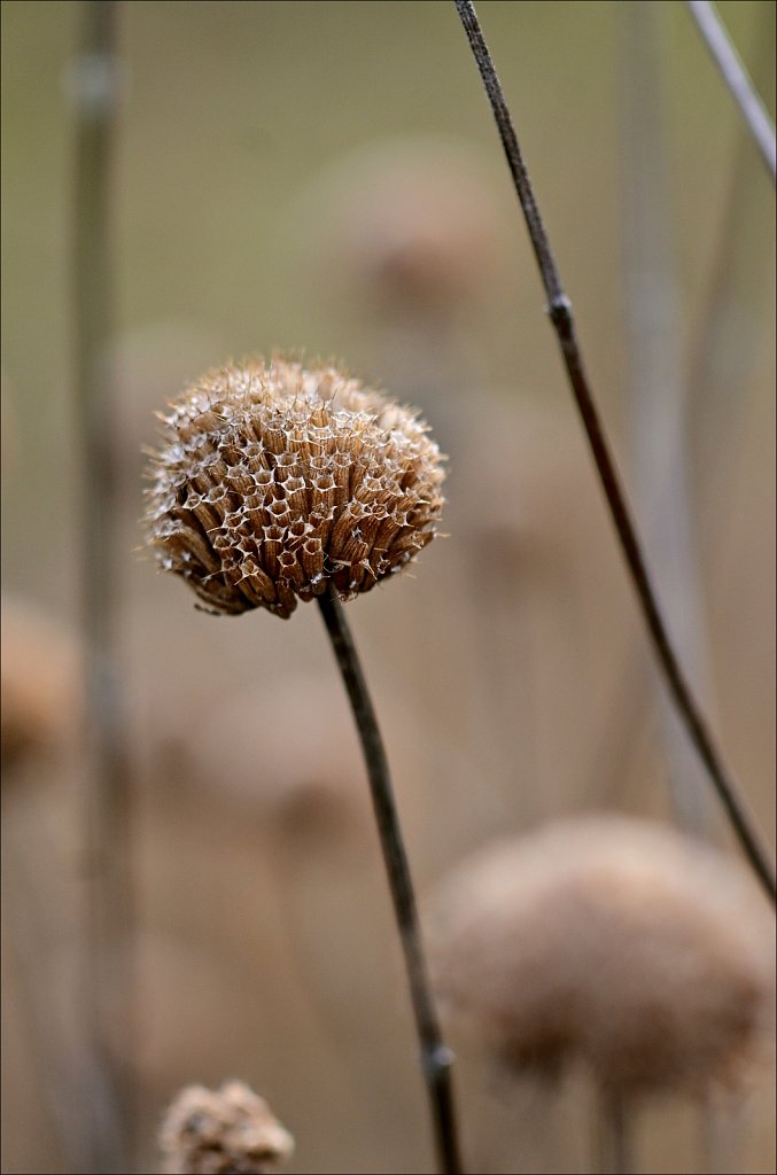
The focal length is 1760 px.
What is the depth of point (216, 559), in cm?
11.4
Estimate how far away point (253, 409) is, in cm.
11.2
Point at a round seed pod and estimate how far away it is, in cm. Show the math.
Pixel: (607, 956)
Opposite edges: (430, 920), (771, 988)
Apparent size = sqrt((771 - 430)**2 + (988 - 920)**2) = 348 px
Actual size ~ 2.9 cm
Depth = focal length * actual size / apparent size = 1760 * 2.9 / 348 = 14.7 cm
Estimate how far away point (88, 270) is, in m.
0.171
